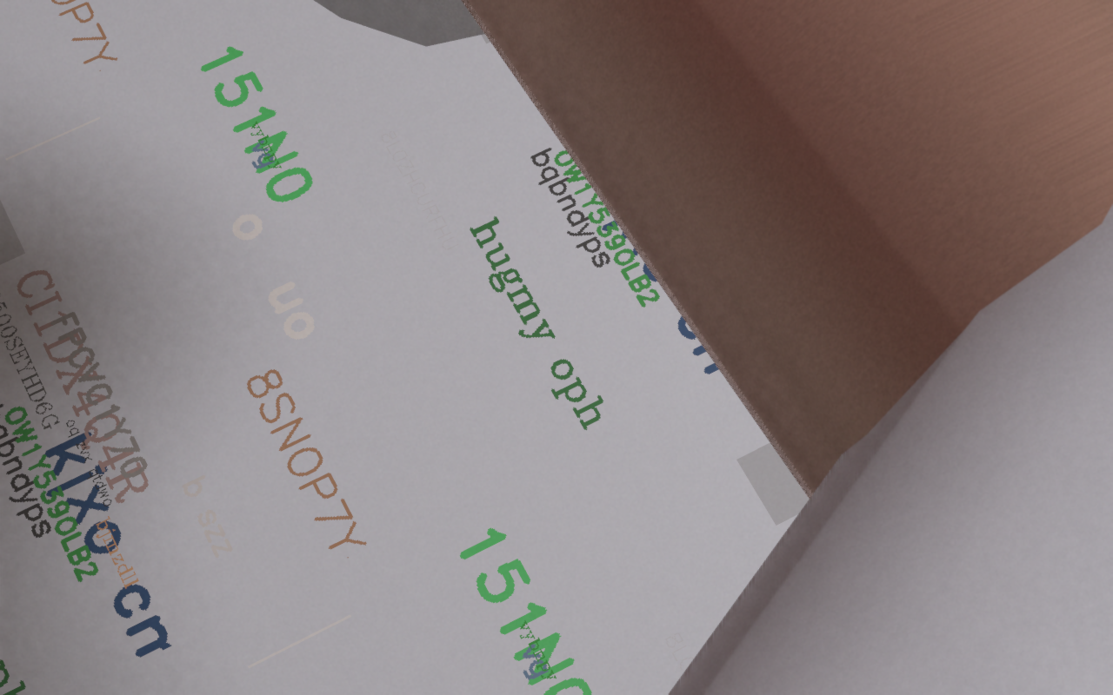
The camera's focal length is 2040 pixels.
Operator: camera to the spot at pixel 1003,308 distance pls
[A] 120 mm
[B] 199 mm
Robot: [B]
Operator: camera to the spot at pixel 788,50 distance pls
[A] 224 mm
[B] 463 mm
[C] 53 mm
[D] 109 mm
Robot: [A]
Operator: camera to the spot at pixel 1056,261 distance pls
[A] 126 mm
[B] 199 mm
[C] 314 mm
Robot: [B]
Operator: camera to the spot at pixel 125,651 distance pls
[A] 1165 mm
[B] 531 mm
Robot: [B]
